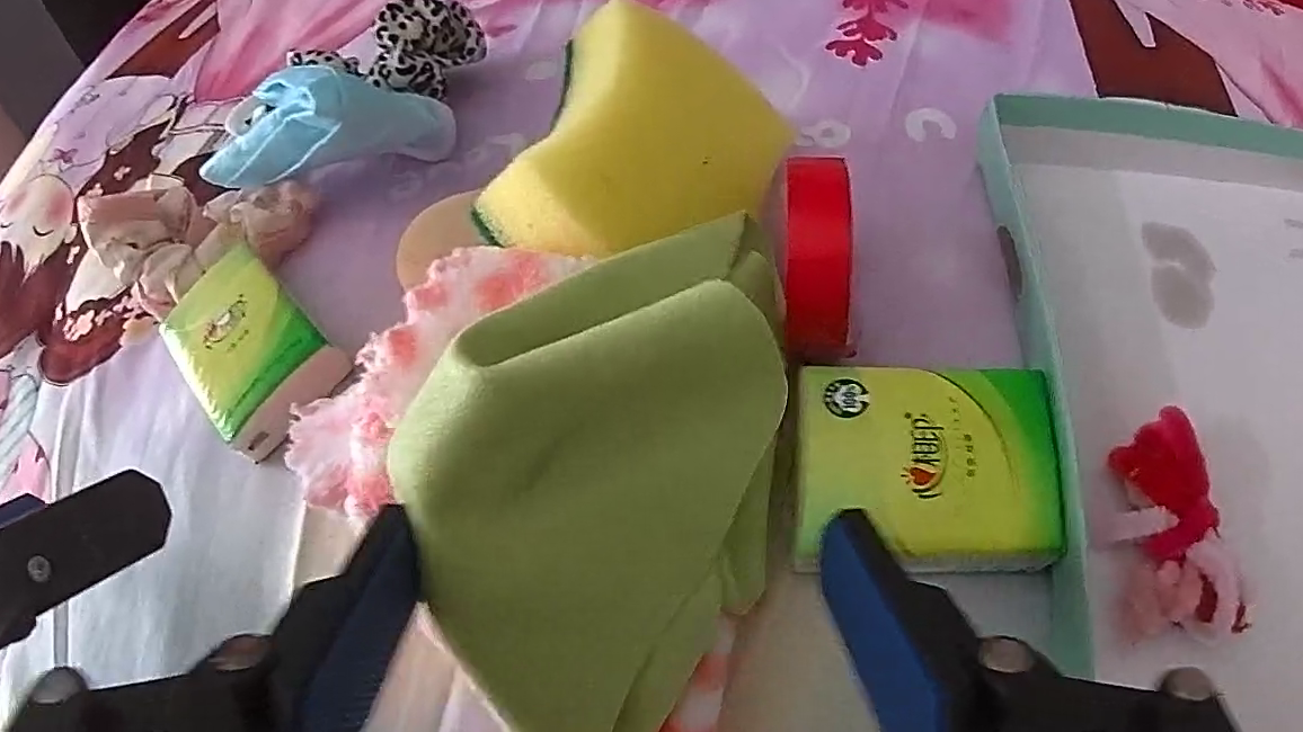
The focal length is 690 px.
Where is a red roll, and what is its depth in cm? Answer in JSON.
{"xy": [820, 210], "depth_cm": 15.2}
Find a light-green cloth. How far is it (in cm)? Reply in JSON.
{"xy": [582, 453], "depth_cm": 12.0}
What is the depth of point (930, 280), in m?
0.194
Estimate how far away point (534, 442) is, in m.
0.117
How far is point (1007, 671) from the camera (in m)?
0.066
